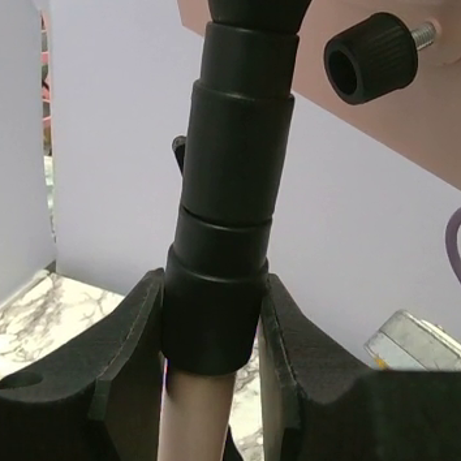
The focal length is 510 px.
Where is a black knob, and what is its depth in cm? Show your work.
Location: (370, 60)
Opposite edges: (329, 80), (414, 38)
Size in the image = sqrt((414 - 329)^2 + (80 - 38)^2) = 95 px
Real size ≈ 2.2 cm
Distance from the camera = focal length * real size / size in the image = 510 * 2.2 / 95 = 11.8 cm
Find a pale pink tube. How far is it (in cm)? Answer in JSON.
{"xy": [197, 401], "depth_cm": 13.3}
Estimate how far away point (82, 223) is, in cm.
81.2
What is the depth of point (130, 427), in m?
0.090
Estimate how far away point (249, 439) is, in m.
0.580
